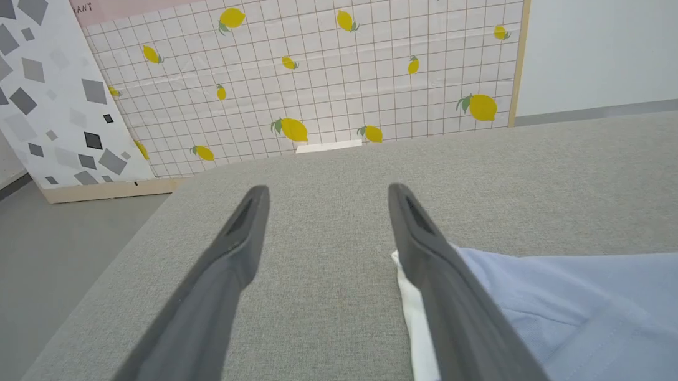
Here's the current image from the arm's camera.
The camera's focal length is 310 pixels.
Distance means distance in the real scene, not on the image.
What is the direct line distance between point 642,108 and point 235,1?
About 55.1 inches apart.
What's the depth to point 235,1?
I'd estimate 29.9 inches.
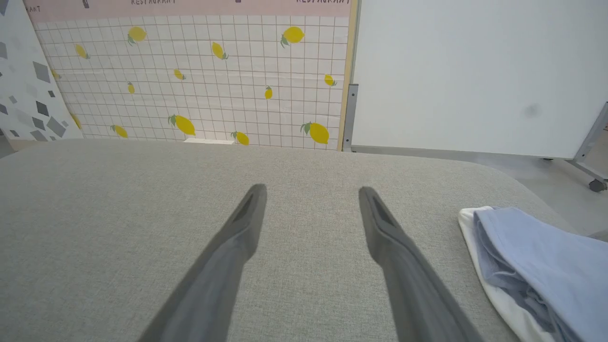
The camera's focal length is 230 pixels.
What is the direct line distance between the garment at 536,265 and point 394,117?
About 36.5 inches apart.
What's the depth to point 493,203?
I'd estimate 13.6 inches.
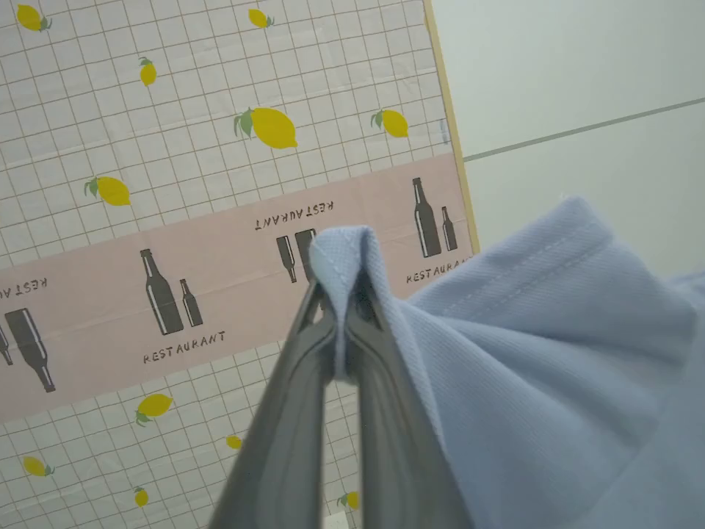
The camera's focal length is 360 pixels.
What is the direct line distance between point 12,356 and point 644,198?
About 64.1 inches apart.
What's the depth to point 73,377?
I'd estimate 26.1 inches.
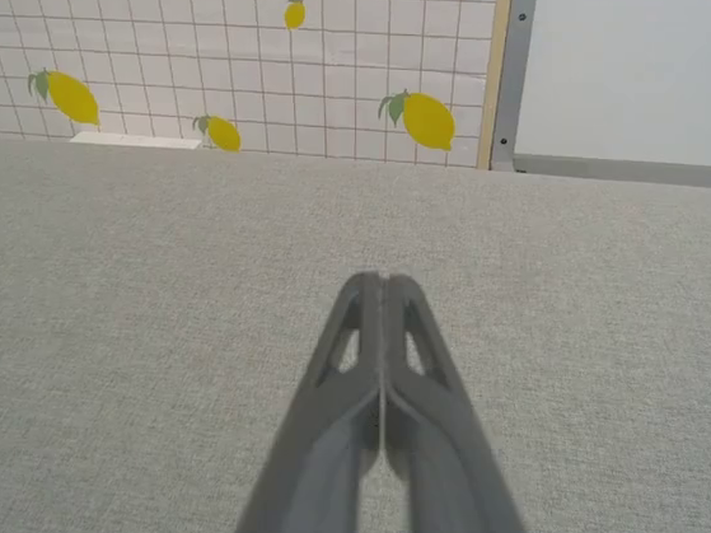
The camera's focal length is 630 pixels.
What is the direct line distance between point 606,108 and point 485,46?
About 11.5 inches apart.
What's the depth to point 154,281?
I'd estimate 13.5 inches.
